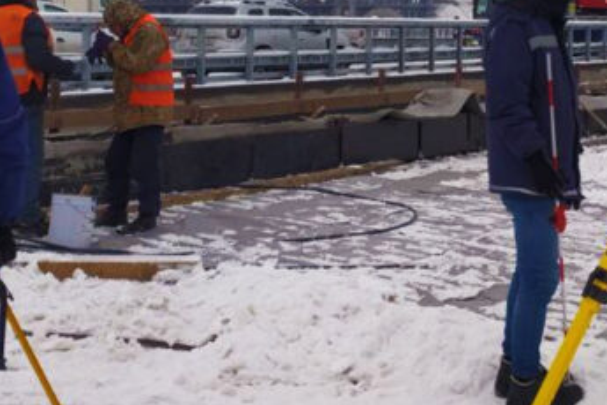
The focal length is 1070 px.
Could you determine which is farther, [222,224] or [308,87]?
[308,87]

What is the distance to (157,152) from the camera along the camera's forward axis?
8845mm

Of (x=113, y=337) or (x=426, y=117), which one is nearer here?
(x=113, y=337)

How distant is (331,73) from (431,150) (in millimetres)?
2187

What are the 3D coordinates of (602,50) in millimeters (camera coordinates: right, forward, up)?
(6729, 23481, 3421)

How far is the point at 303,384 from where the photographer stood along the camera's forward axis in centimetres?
529

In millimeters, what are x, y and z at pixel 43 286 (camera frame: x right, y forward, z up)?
(-1563, 6804, -497)

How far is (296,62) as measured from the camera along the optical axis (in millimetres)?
13986

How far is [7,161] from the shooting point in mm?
3706

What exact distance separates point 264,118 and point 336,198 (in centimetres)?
208

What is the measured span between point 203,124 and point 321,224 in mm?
2781

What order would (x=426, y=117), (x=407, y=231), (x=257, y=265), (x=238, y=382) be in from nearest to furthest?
1. (x=238, y=382)
2. (x=257, y=265)
3. (x=407, y=231)
4. (x=426, y=117)

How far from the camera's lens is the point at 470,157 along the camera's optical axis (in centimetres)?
1392

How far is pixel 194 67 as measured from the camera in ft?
46.0

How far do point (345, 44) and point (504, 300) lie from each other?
40.9ft

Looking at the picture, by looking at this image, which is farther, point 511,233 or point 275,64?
point 275,64

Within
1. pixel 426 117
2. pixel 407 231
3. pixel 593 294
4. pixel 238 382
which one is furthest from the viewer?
pixel 426 117

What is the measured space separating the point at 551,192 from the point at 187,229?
16.3ft

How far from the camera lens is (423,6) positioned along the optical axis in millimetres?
74133

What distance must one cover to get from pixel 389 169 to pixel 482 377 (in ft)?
25.3

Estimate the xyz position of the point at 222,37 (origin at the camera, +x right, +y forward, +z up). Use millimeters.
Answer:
(-1724, 23167, 3530)

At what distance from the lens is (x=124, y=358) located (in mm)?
5684

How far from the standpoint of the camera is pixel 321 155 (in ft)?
40.1
